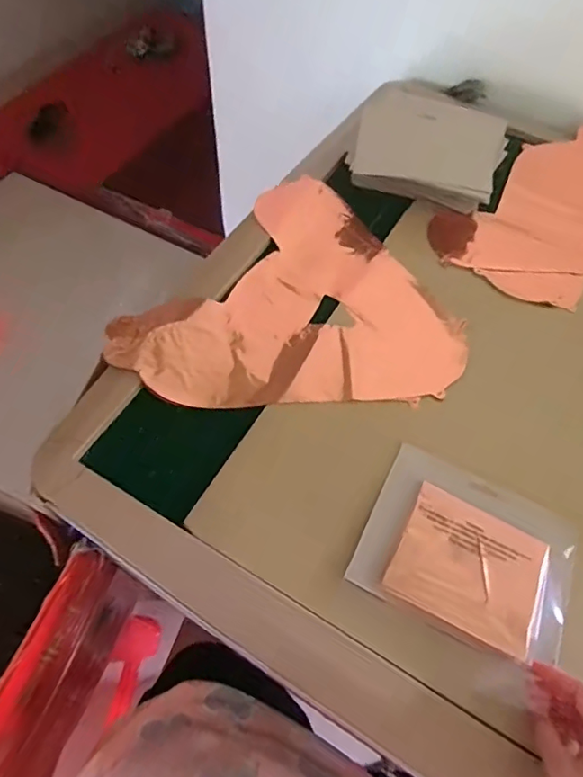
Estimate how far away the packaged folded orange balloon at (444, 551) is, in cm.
50.4
